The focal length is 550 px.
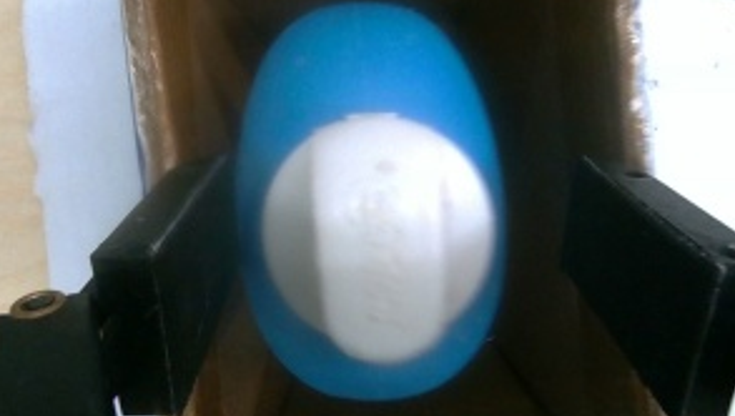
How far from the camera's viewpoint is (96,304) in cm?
6.7

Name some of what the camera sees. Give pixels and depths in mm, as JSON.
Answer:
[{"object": "box", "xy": [555, 23], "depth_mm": 130}, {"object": "blue bottle", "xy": [370, 98], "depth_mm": 87}]

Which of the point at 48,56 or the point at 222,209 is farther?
the point at 48,56

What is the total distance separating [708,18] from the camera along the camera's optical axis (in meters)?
0.267

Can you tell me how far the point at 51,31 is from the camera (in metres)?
0.268

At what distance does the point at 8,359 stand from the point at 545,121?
0.127m

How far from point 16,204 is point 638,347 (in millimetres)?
301

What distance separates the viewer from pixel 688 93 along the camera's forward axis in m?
0.268

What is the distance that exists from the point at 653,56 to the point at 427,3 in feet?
0.468

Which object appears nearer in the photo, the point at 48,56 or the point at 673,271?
the point at 673,271

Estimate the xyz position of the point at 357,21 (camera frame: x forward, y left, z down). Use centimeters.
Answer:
(9.6, 0.2, -3.4)

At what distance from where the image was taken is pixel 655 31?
0.875 ft

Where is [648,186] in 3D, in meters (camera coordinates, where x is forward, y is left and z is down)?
(0.085, -0.043, -0.003)

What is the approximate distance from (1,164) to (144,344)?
27.0cm

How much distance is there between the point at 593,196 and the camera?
0.296 feet

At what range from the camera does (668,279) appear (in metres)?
0.074

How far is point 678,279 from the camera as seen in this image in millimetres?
73
